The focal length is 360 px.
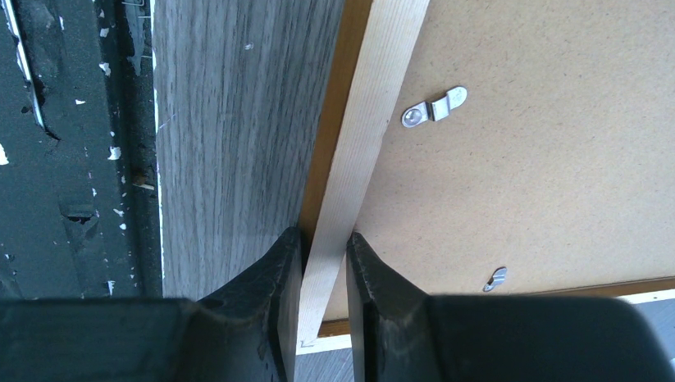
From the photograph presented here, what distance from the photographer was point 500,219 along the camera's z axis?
173 millimetres

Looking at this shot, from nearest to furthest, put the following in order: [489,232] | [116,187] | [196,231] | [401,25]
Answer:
1. [401,25]
2. [116,187]
3. [196,231]
4. [489,232]

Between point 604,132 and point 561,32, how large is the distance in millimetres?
60

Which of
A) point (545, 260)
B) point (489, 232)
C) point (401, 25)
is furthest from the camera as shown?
point (545, 260)

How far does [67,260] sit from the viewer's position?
129 millimetres

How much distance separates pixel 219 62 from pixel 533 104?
11.1 centimetres

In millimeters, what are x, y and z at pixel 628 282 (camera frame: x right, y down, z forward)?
(215, 67, 262)

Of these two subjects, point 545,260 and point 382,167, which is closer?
point 382,167

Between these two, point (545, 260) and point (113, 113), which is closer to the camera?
point (113, 113)

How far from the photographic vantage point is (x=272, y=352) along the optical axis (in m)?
0.067

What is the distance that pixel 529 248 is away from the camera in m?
0.197

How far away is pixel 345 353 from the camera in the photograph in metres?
0.241

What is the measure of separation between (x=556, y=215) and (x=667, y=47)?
0.273 ft

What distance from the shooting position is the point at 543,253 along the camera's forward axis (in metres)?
0.205

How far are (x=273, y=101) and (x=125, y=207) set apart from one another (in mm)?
65

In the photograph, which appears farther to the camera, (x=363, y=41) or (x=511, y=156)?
(x=511, y=156)

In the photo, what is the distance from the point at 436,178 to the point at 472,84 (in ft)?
0.131

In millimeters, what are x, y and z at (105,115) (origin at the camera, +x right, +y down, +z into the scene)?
(-67, -22, 101)

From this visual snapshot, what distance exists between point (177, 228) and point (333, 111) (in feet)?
0.245

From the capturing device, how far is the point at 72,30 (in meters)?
0.086

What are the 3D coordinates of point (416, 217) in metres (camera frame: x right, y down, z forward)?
(0.035, 0.012, 0.157)

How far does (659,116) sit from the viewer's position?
0.500ft

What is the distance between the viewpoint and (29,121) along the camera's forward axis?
96 mm
